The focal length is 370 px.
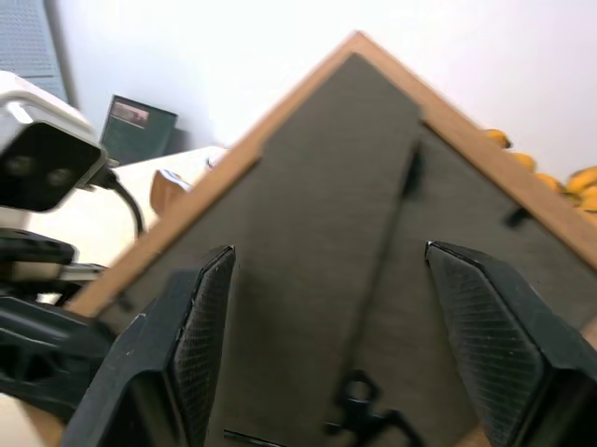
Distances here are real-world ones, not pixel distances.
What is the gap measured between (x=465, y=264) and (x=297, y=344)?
49 millimetres

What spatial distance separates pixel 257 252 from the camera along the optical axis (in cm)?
11.4

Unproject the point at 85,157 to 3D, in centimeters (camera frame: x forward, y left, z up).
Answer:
(15.8, 9.1, 2.9)

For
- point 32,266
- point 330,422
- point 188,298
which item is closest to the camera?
point 188,298

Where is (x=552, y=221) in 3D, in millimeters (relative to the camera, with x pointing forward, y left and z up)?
(106, -76, 1)

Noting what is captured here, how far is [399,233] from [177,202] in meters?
0.081

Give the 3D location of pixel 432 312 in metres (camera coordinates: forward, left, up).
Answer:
(0.100, -0.038, -0.024)

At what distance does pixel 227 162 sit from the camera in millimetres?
133

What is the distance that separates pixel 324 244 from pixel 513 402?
0.194 ft

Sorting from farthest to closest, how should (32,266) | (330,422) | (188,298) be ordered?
(32,266)
(330,422)
(188,298)

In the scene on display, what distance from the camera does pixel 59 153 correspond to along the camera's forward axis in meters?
0.149

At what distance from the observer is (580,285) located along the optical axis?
0.100 meters

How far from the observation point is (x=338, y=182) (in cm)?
11.1

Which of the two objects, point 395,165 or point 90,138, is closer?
point 395,165

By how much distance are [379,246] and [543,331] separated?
0.050m

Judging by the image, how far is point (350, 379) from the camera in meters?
0.101

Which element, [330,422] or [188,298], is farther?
[330,422]

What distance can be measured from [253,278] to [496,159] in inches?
3.34

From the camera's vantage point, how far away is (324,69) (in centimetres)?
13.4

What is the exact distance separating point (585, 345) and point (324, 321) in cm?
5.9

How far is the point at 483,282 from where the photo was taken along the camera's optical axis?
7.6cm

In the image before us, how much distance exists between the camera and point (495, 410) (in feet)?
0.228

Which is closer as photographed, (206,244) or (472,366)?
(472,366)
